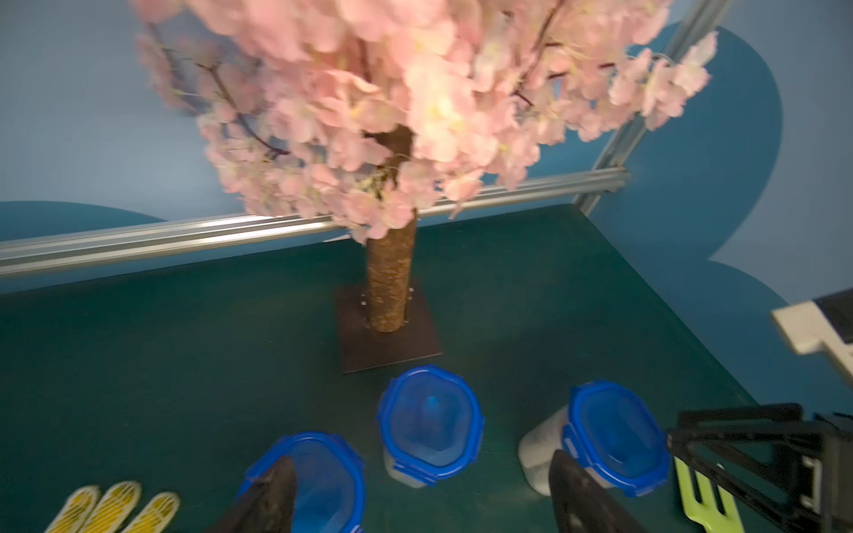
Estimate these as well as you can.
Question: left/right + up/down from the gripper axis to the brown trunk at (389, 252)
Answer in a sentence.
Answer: Shift 3.3 cm left and 2.2 cm down.

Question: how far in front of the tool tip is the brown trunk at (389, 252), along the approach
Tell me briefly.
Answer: Looks like 23.6 cm.

